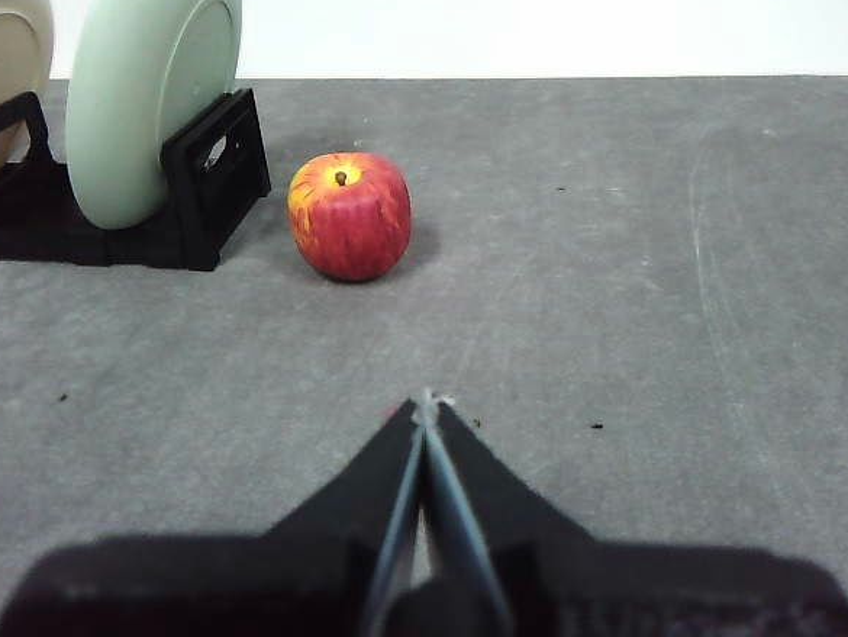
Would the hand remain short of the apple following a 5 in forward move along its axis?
yep

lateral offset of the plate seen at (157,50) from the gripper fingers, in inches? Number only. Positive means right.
-5

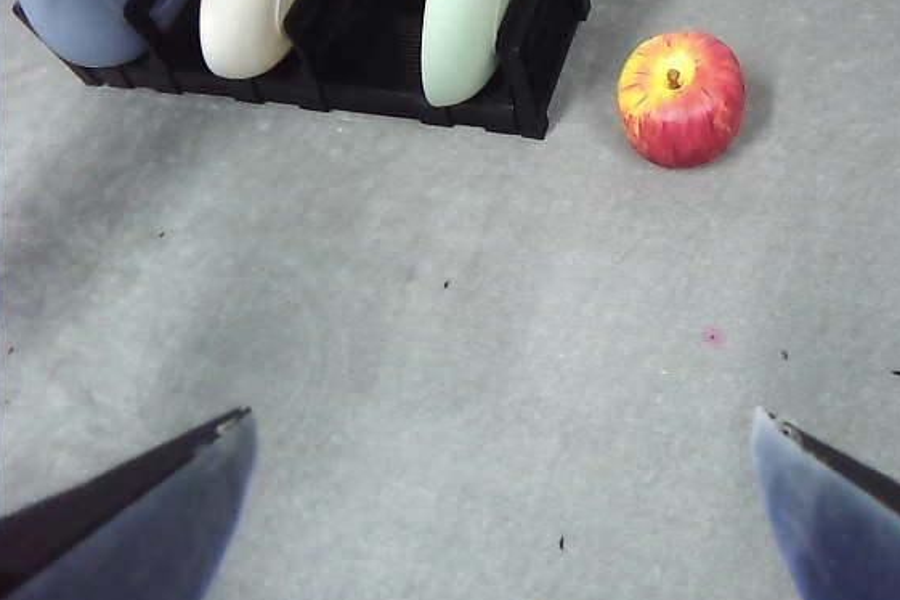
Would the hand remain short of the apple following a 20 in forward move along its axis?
nope

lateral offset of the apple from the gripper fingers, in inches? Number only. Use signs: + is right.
3

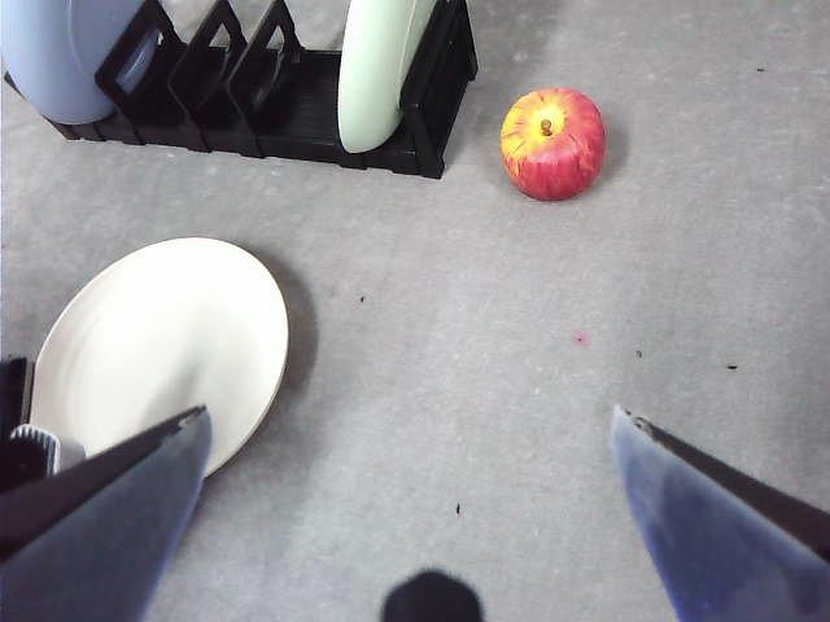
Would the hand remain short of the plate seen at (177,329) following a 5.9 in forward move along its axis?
yep

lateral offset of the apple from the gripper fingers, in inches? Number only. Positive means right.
3

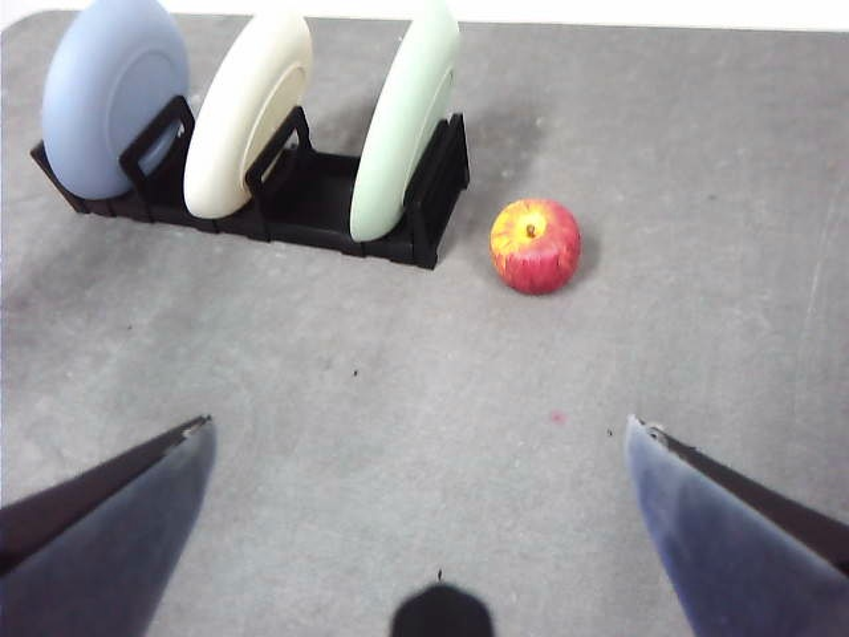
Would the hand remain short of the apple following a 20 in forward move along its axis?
nope

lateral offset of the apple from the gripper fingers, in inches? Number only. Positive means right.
3

